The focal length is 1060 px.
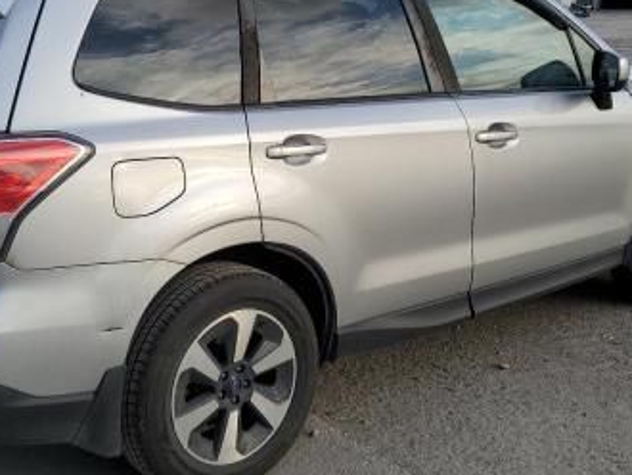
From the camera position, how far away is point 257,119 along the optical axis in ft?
11.6

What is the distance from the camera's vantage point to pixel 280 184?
355cm

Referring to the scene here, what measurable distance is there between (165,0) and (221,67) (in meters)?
0.29

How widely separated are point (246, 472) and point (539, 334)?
210 cm

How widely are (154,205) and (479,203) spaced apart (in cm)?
155

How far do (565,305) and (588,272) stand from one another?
65cm

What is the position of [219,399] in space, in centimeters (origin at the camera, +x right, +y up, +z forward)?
(-32, -54, 352)

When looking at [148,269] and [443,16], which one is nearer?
[148,269]

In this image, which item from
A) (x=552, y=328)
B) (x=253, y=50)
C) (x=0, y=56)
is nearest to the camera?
(x=0, y=56)

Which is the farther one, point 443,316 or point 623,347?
point 623,347

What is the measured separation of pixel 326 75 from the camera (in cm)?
382

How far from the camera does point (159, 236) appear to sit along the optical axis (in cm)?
323

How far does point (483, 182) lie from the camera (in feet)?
14.0

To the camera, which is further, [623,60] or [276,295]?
[623,60]

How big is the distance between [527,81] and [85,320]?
2366 mm

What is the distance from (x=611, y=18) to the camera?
58974 mm

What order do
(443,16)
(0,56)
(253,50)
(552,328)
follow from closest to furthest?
(0,56) → (253,50) → (443,16) → (552,328)

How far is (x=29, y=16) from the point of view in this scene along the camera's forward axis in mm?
3142

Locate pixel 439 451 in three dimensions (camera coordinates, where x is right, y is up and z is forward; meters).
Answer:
(0.45, -0.79, 3.97)

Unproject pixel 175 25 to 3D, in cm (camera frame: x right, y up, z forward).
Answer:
(-46, 70, 345)

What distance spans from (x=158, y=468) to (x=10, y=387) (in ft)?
1.98

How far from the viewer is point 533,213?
179 inches

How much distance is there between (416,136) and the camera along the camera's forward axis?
399 centimetres
